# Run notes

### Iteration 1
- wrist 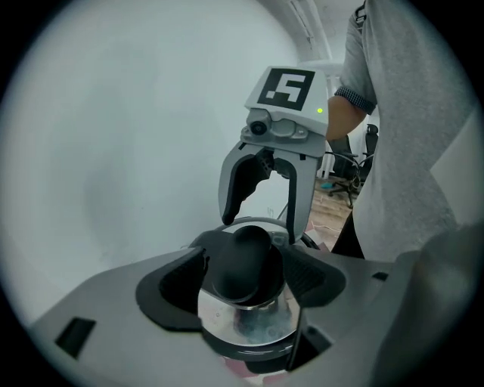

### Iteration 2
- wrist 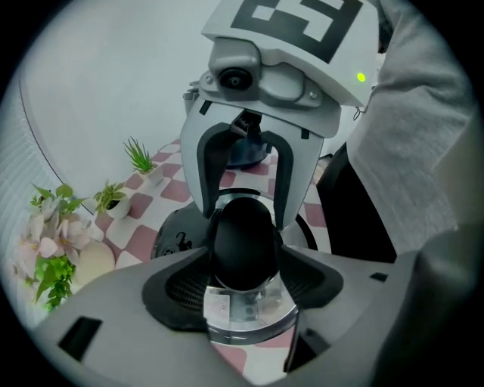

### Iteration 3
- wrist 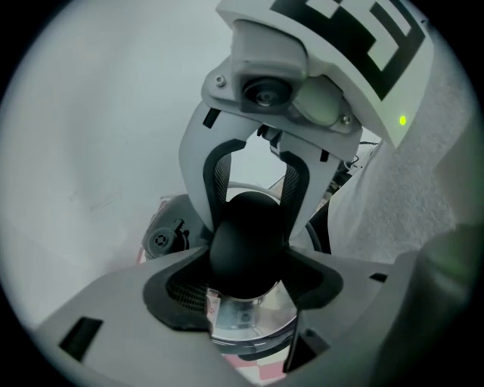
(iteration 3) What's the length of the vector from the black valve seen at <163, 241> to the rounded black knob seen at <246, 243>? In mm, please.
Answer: roughly 74 mm
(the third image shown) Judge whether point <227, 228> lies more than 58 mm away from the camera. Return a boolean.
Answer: true
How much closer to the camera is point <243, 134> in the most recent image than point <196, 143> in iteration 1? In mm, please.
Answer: 343 mm
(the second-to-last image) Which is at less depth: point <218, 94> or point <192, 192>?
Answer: point <218, 94>
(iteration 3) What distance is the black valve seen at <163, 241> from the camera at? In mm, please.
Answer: roughly 87 mm
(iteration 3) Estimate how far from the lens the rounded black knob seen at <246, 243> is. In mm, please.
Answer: roughly 83 mm
